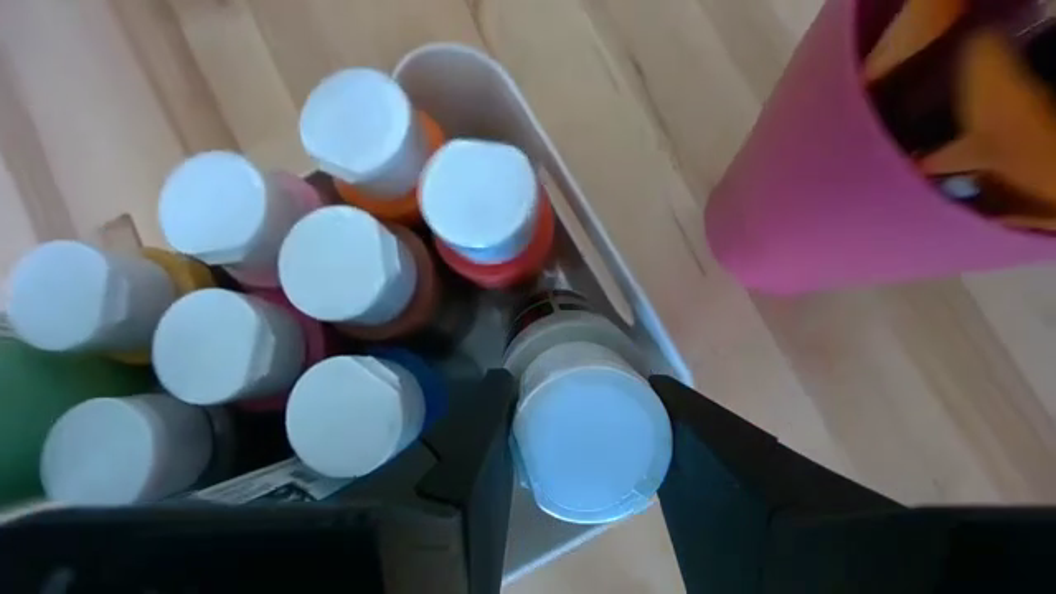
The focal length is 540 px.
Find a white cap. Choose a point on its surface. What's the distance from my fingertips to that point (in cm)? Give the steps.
Where the fingertips would meet: pixel (582, 395), depth ~ 11.0 cm
White cap: pixel (357, 401), depth ~ 11.8 cm
Ahead = object depth - fingertip depth = 11.8 - 11.0 = 0.8 cm
Right of the fingertips ~ -4.9 cm
Down from the fingertips ~ 0.3 cm
Distance = sqrt(ahead**2 + right**2 + down**2) = sqrt(0.8**2 + (-4.9)**2 + 0.3**2) = 5.0 cm
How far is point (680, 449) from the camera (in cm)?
8.5
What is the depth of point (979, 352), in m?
0.208
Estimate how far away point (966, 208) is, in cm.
8.9
